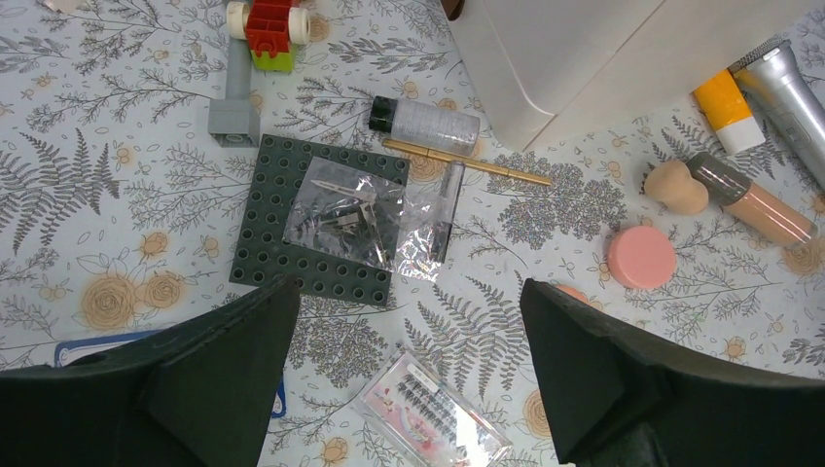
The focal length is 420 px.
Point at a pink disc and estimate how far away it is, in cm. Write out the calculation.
Position in the image: (640, 253)
Edges: (608, 257), (675, 257)
Span in the image = 675 − 608 = 67 px
Actual span ≈ 5.9 cm
Depth = focal length × actual span ÷ span in the image = 420 × 5.9 ÷ 67 = 37.0 cm
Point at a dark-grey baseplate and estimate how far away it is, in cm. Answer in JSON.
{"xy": [334, 277], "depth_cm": 33.7}
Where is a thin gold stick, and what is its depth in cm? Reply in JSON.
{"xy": [422, 151], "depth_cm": 36.9}
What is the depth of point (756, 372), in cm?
7.2
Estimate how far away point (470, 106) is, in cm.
38.5
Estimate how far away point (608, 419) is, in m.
0.085
